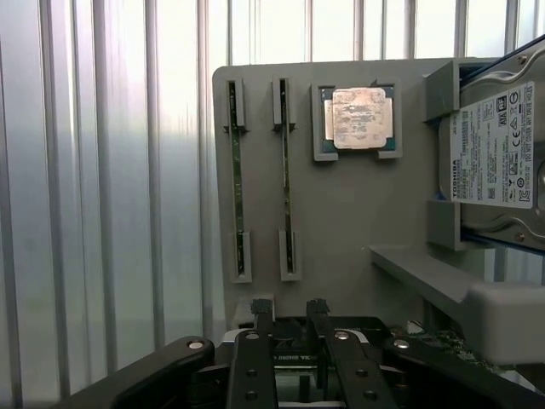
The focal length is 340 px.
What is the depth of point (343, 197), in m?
0.257
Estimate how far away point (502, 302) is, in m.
0.126
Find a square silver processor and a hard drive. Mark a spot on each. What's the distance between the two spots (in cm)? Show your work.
Square silver processor: pixel (362, 110), depth ≈ 23.9 cm
Hard drive: pixel (490, 140), depth ≈ 19.0 cm
Difference in the image plane ≈ 6.8 cm
Depth difference = 23.9 - 19.0 = 4.9 cm
Straight-line distance = sqrt(difference in the image plane^2 + depth difference^2) = sqrt(6.8^2 + 4.9^2) = 8.4 cm
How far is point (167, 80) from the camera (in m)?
0.258
